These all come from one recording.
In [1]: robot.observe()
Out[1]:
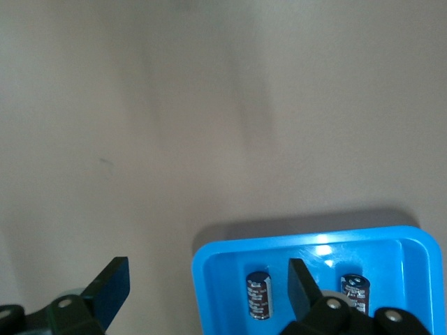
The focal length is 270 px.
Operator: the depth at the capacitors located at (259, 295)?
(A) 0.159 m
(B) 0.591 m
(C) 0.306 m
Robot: (C) 0.306 m
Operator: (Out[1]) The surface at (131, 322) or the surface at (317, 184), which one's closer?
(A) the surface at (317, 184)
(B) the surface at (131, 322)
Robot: (A) the surface at (317, 184)
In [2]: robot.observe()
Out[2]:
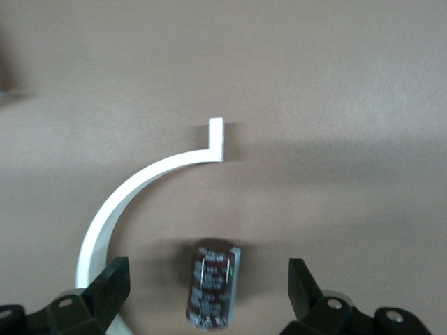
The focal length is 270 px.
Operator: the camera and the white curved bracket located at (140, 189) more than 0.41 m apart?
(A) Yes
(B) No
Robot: (B) No
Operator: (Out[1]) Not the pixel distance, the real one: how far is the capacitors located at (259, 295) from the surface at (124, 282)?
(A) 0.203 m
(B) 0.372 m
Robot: (A) 0.203 m
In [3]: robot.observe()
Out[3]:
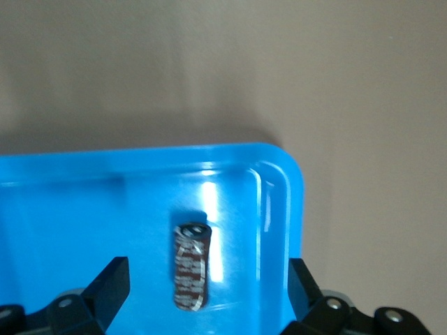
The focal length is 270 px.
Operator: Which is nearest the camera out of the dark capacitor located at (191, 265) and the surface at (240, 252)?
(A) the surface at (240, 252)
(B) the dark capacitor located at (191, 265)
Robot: (B) the dark capacitor located at (191, 265)
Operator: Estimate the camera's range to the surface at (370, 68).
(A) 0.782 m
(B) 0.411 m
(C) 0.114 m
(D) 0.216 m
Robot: (D) 0.216 m
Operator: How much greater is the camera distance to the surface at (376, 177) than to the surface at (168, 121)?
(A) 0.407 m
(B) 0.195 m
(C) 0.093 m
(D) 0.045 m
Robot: (D) 0.045 m
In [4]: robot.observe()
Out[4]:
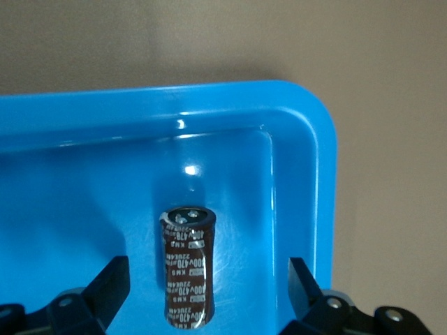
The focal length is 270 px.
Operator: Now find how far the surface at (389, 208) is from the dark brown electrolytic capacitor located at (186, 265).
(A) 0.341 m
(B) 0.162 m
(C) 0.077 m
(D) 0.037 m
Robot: (B) 0.162 m
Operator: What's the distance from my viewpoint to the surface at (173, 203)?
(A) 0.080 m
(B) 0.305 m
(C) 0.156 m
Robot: (C) 0.156 m
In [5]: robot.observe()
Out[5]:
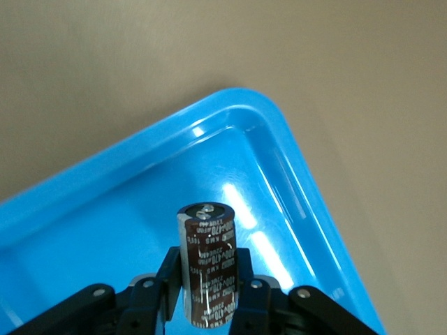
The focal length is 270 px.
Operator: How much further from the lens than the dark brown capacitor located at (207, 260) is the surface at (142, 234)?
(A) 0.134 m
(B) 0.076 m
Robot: (B) 0.076 m
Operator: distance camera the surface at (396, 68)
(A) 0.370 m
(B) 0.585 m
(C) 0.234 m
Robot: (C) 0.234 m
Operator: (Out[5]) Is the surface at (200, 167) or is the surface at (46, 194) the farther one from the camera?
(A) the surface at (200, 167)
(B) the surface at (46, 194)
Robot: (A) the surface at (200, 167)
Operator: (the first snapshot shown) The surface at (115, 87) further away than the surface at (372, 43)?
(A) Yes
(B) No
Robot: (A) Yes
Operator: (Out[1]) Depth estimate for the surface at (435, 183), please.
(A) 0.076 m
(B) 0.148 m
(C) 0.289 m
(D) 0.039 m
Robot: (C) 0.289 m
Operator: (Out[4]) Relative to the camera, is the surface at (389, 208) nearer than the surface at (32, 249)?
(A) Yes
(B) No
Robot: (B) No
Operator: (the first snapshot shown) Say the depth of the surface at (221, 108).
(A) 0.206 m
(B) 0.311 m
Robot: (B) 0.311 m
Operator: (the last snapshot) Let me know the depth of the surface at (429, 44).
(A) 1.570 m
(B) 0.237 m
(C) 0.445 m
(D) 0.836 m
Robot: (B) 0.237 m
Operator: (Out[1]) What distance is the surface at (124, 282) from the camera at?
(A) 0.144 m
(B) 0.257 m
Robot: (A) 0.144 m
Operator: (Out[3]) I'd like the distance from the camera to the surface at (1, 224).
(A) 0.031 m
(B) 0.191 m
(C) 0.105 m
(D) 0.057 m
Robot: (B) 0.191 m
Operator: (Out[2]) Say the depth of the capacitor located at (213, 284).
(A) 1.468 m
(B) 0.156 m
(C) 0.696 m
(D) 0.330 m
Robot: (B) 0.156 m
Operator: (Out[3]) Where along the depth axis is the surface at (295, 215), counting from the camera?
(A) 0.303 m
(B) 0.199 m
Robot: (B) 0.199 m
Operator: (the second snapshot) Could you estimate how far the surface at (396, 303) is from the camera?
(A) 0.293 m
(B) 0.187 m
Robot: (B) 0.187 m
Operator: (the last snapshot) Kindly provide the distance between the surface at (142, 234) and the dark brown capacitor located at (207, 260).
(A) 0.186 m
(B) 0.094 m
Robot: (B) 0.094 m
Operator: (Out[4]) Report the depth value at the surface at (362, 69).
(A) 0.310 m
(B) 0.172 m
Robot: (B) 0.172 m
